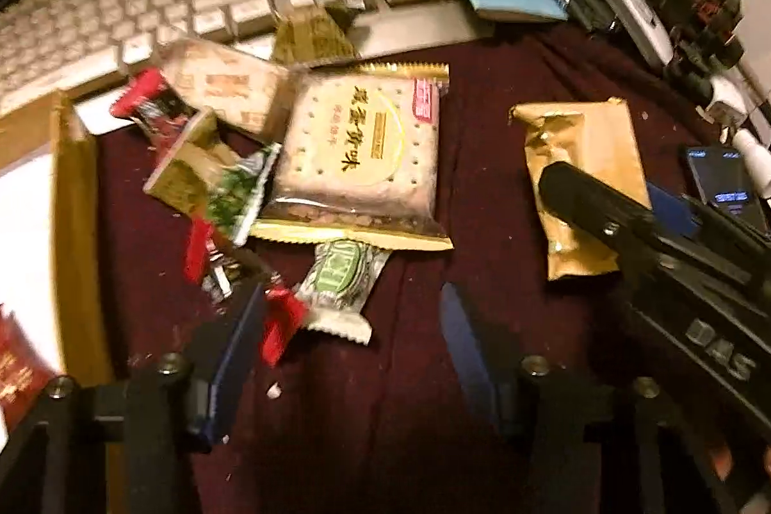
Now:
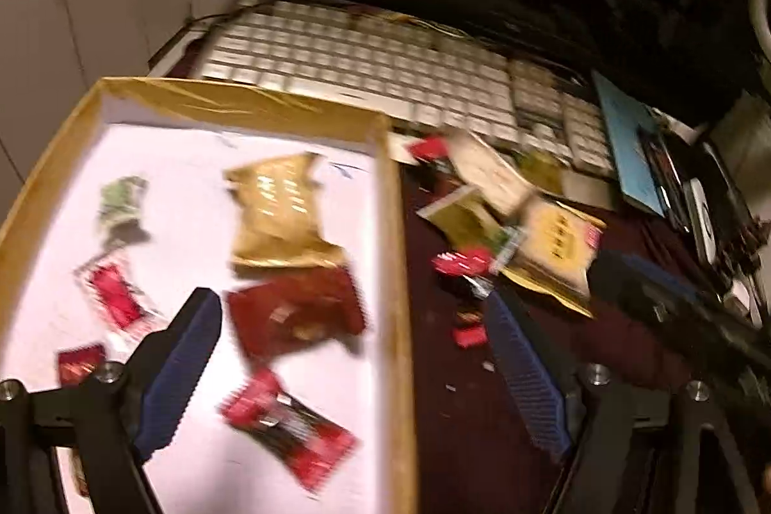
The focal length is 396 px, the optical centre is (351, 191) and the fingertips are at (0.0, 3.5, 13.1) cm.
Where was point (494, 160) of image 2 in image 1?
[223, 60]
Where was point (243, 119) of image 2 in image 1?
out of view
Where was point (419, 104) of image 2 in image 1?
[126, 40]
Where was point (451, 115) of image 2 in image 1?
[169, 29]
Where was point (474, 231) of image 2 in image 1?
[199, 188]
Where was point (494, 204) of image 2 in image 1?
[238, 124]
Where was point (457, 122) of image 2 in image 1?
[178, 33]
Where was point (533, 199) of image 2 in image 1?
[300, 85]
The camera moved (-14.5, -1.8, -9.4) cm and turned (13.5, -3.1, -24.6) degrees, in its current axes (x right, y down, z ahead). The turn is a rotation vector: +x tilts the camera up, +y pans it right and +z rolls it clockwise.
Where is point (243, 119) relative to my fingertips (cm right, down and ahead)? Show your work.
Match in image 1: out of view, so can't triangulate
Depth by eye ≈ 28.9 cm
Right of the camera ≈ -8.3 cm
Down from the camera ≈ -5.5 cm
Offset = (right, down, depth) - fingertips = (-8.3, -5.5, 28.9) - (0.0, 3.5, 13.1) = (-8.3, -9.0, 15.8) cm
Between the fingers? no
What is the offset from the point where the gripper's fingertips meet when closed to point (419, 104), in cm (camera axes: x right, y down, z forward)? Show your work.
Match in image 1: (126, 40)
Lens distortion: too large to triangulate
Depth by eye ≈ 32.8 cm
Right of the camera ≈ 5.7 cm
Down from the camera ≈ -7.5 cm
Offset = (right, down, depth) - fingertips = (5.7, -7.5, 32.8) - (0.0, 3.5, 13.1) = (5.7, -11.0, 19.7) cm
Between the fingers? no
